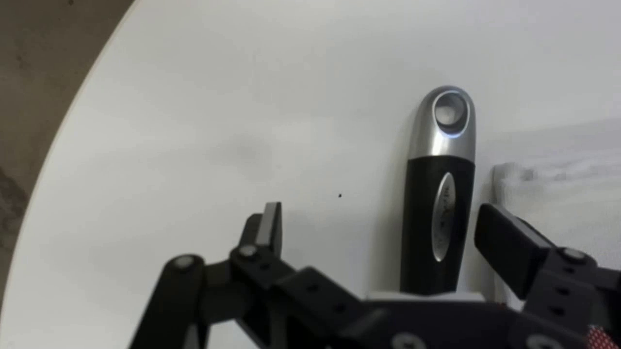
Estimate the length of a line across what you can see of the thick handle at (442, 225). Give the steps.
Real size ~ 2.9 cm
Opposite edges: (403, 222), (467, 227)
Size in pixels = sqrt((467 - 403)**2 + (227 - 222)**2) = 64 px
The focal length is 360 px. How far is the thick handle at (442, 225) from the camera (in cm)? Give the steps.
Depth = focal length * real size / size in pixels = 360 * 2.9 / 64 = 16.3 cm
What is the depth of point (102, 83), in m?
0.195
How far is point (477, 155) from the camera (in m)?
0.183
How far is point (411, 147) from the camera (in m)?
0.177
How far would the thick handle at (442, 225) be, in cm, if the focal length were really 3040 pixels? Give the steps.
Depth = focal length * real size / size in pixels = 3040 * 2.9 / 64 = 137.8 cm
